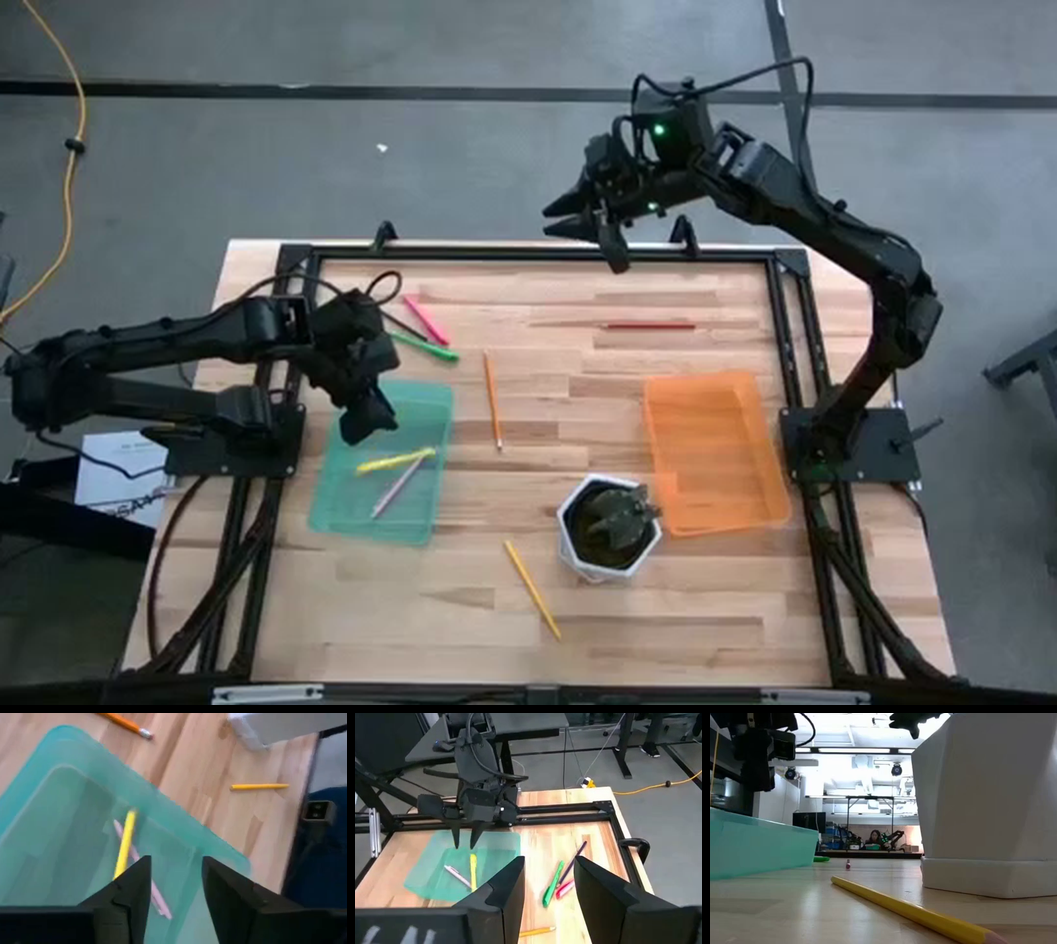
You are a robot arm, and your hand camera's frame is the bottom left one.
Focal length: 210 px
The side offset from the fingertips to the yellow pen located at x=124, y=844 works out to 5.3 cm left.
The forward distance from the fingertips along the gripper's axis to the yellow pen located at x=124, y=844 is 12.1 cm.
